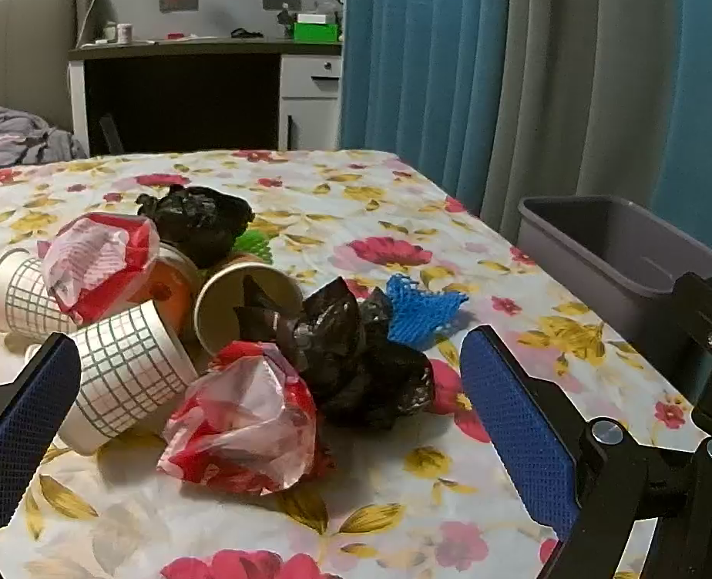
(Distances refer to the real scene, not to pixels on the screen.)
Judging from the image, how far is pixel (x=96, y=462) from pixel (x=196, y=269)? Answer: I get 15.3 cm.
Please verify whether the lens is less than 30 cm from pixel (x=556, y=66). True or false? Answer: False
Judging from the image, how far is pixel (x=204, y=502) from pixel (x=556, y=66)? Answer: It comes to 69.0 cm.
